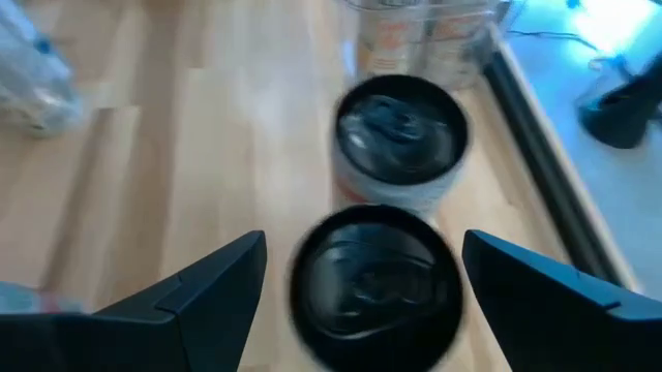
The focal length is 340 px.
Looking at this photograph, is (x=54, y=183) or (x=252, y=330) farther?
(x=54, y=183)

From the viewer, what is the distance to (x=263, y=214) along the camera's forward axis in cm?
28.5

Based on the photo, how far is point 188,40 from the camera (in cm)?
39.2

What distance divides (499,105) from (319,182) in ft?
0.670

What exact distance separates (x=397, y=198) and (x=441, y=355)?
0.051m

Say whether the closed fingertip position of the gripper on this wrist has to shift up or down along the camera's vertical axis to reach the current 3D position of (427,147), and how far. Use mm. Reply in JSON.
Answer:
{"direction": "up", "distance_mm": 34}

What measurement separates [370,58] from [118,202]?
256mm

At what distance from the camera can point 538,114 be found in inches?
12.73

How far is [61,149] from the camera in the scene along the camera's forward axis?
31.5 centimetres

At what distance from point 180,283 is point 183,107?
316mm

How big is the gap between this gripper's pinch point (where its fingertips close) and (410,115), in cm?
5.9

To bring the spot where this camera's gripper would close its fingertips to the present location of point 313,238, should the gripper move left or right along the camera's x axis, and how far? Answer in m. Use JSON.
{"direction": "left", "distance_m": 0.018}

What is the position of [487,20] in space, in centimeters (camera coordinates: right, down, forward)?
(13.2, -14.8, 29.5)

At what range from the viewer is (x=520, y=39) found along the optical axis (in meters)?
1.706

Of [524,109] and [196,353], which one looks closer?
[196,353]

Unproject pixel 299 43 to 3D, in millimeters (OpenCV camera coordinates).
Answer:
(-45, -168, 392)

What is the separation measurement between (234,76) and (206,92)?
35mm

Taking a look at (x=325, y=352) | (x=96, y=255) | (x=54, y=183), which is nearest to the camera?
(x=325, y=352)

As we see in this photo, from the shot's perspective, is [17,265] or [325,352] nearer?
[325,352]

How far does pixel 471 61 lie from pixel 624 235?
1.263 meters

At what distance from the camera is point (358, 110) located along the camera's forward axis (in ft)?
0.451

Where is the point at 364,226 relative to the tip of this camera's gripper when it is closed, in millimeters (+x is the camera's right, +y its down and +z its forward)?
(-2, -6, 3)

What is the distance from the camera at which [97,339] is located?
1.63 inches

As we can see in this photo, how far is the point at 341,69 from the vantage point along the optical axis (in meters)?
0.370

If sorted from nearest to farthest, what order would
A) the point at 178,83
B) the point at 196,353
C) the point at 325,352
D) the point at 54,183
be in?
the point at 196,353 → the point at 325,352 → the point at 54,183 → the point at 178,83

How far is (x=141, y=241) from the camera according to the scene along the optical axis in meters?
0.272

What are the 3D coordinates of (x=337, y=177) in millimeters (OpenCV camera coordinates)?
(0, -4, 141)
